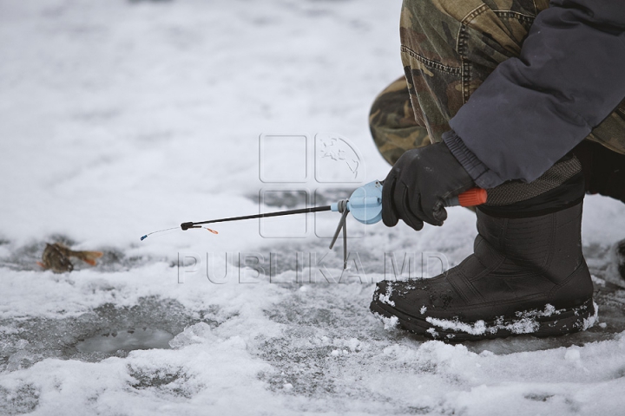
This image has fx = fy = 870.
From the camera, how far is the blue plastic reel? No need to be exact.
Answer:
114 centimeters.
What's the distance from my viewpoint to the black glove? No need to be exact.
Answer:
110 centimeters.
Distance, the black glove near [423, 186] to the blue plastic reel near [364, 204]? No need to be exact.
Answer:
9 centimeters.
Depth reading at the black winter boot near [506, 276]? No need to be exact.
Answer:
121 centimeters.
the depth at the fishing rod? No need to be exact.
Answer:
115 centimeters.
How far does the camera sit from the surface at [30, 281]? No need to be exact.
Answer:
134 centimeters.
Am I right that the surface at [153, 267] is closer to the camera than the surface at [416, 3], or not?
Answer:
No.
